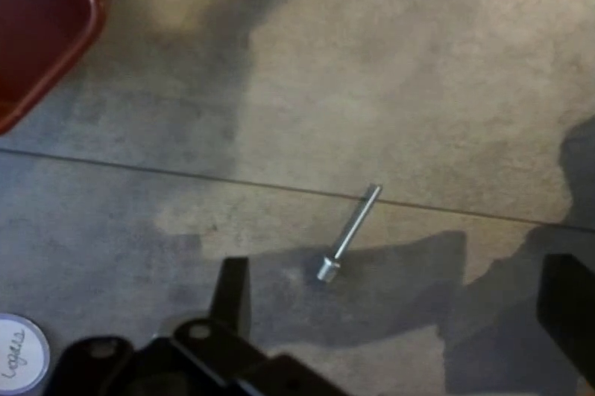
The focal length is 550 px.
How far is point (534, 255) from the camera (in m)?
0.196
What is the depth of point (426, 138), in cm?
17.8
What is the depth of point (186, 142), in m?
0.177
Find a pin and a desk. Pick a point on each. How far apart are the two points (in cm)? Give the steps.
Pin: pixel (357, 222), depth ≈ 18.8 cm
Desk: pixel (444, 132), depth ≈ 17.8 cm
Offset in the image plane ≈ 4.0 cm
Depth offset = 18.8 − 17.8 = 1.0 cm
Total distance = √(offset in the image plane² + depth offset²) = √(4.0² + 1.0²) = 4.1 cm
